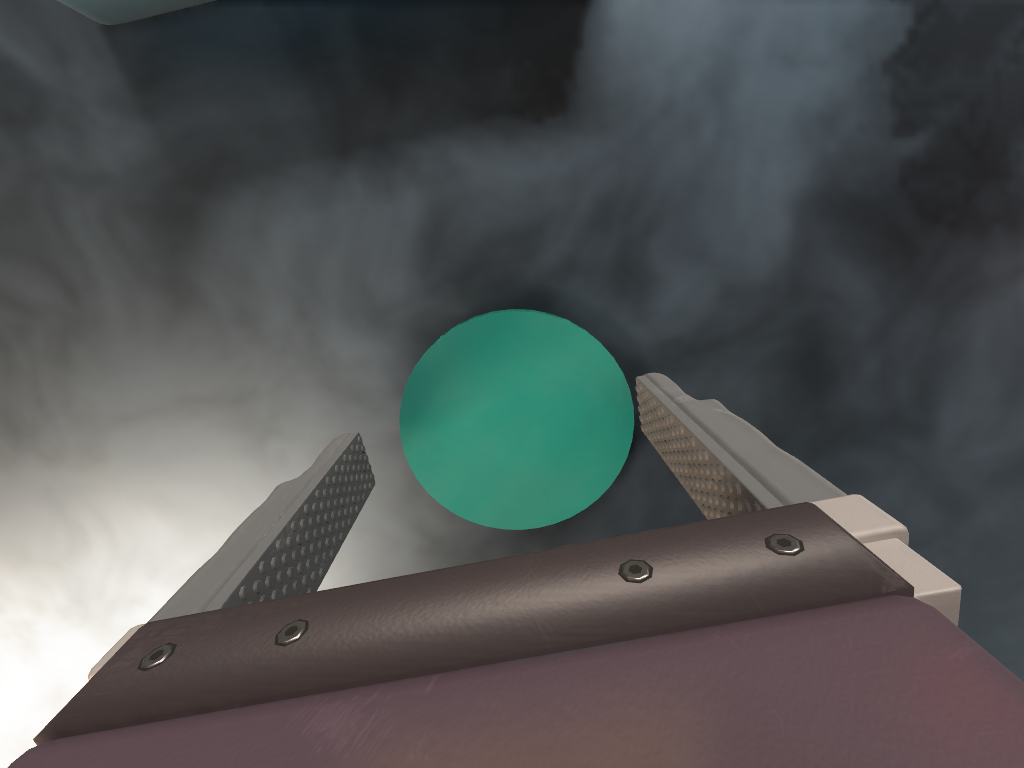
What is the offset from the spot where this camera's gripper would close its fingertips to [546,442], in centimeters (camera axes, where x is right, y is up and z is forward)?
(1.9, -0.6, 1.3)

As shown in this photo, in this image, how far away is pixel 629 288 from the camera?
0.18 metres

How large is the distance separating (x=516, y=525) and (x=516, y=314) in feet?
0.32

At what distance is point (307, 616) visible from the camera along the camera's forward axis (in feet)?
0.23

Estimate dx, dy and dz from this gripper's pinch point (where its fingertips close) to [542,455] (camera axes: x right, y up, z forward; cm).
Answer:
(1.7, -1.2, 1.5)

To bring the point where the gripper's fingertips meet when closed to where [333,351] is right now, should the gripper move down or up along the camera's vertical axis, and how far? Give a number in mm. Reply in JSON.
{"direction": "up", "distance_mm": 33}

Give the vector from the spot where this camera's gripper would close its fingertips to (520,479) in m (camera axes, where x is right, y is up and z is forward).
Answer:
(0.008, -0.023, 0.018)

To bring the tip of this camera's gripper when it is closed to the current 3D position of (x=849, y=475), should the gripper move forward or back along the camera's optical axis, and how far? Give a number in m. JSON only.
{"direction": "forward", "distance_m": 0.026}

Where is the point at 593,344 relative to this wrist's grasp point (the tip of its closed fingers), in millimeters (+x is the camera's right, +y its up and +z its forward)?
(37, 35, 1)

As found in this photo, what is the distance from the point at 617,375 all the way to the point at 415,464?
0.09m

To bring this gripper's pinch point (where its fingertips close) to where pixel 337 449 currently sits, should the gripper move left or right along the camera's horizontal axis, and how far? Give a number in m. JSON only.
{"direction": "left", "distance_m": 0.060}

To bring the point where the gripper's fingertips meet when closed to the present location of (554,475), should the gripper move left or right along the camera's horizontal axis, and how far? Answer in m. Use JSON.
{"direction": "right", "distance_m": 0.023}

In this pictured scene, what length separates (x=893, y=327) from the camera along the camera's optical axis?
7.51 inches

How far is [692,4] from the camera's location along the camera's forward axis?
0.16m

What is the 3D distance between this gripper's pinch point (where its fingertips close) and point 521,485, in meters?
0.03

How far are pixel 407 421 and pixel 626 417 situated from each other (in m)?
0.09

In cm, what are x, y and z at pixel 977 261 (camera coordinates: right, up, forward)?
(18.6, 4.9, 18.3)

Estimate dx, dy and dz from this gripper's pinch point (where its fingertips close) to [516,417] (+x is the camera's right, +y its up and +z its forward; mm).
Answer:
(6, 5, 9)

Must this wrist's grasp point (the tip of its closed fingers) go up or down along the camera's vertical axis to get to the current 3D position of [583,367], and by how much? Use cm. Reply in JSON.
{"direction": "up", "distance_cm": 2.6}

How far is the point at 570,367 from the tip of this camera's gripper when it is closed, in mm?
38
